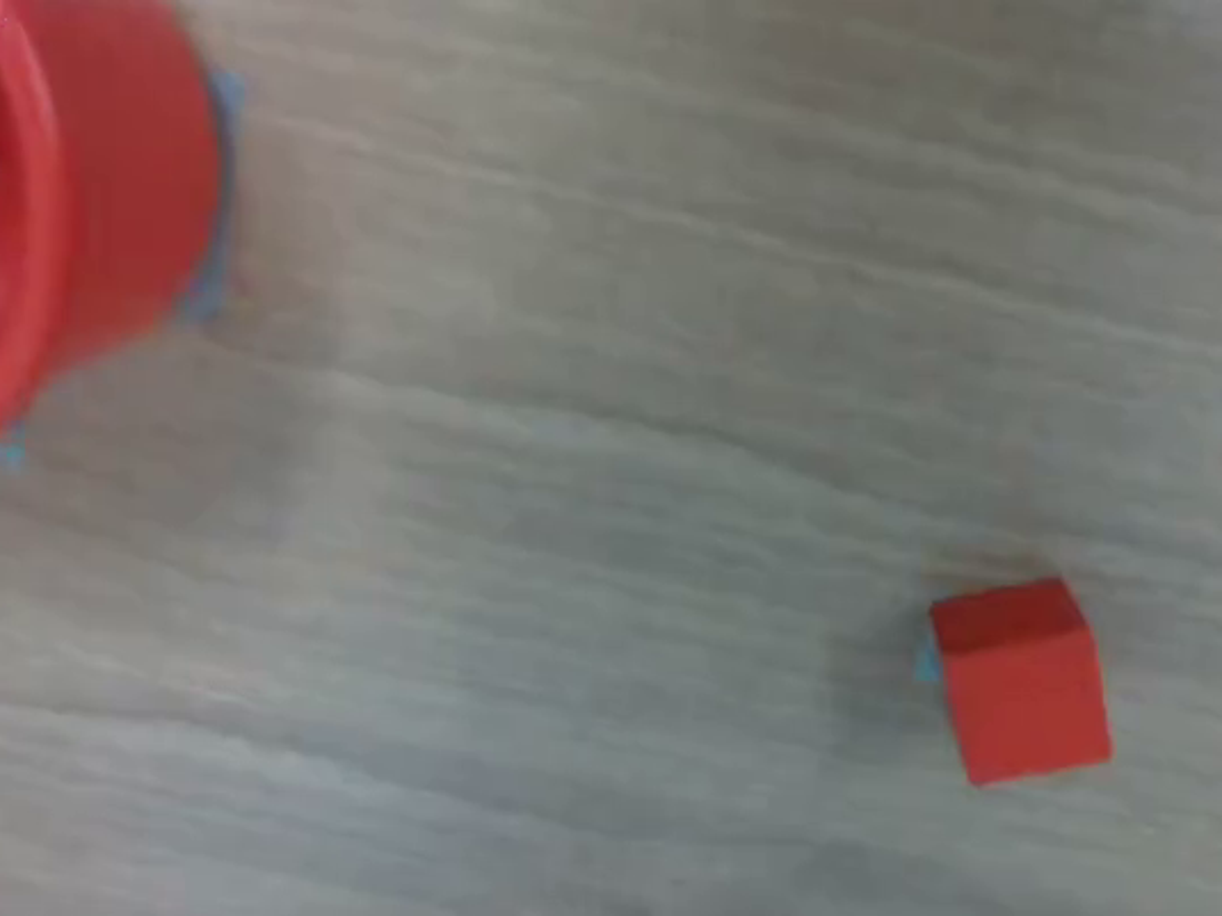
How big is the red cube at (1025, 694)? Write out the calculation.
True size ~ 3.4 cm
Opposite edges: (1004, 587), (1041, 773)
Size in the image = sqrt((1041 - 1004)**2 + (773 - 587)**2) = 190 px
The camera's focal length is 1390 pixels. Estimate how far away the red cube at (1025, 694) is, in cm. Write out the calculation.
Distance from the camera = focal length * true size / size in the image = 1390 * 3.4 / 190 = 24.9 cm
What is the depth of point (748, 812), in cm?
27.9
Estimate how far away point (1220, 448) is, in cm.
25.1
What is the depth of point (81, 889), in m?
0.294
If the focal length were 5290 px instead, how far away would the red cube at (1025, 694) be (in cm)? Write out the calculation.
Distance from the camera = focal length * true size / size in the image = 5290 * 3.4 / 190 = 94.7 cm
